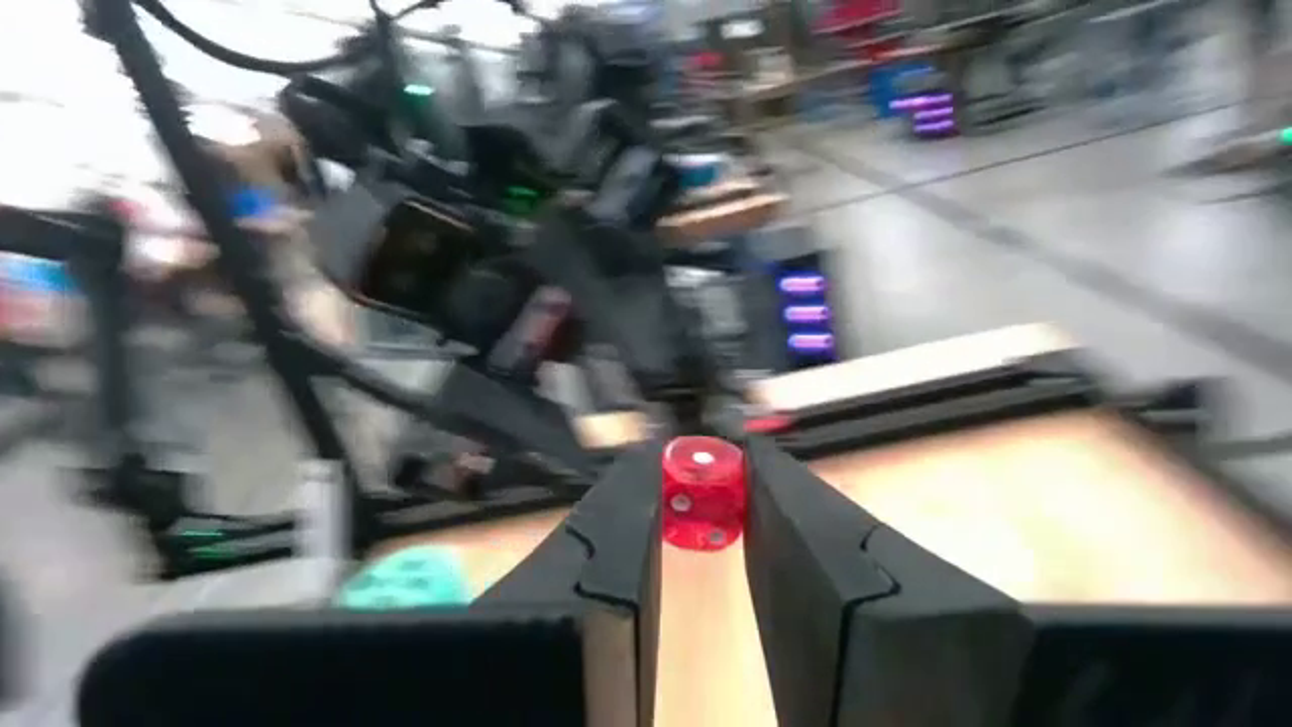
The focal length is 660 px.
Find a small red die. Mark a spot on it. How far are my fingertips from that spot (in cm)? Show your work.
Where the fingertips would meet: at (706, 471), depth ≈ 10.9 cm
Small red die: at (703, 491), depth ≈ 9.9 cm
Ahead = object depth − fingertip depth = 9.9 − 10.9 = -1.0 cm
Right of the fingertips ≈ -0.1 cm
Down from the fingertips ≈ 0.1 cm
Straight-line distance = √(ahead² + right² + down²) = √((-1.0)² + (-0.1)² + 0.1²) = 1.0 cm
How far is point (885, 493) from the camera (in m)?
0.556
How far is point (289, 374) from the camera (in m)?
0.622
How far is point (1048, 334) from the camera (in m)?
0.694
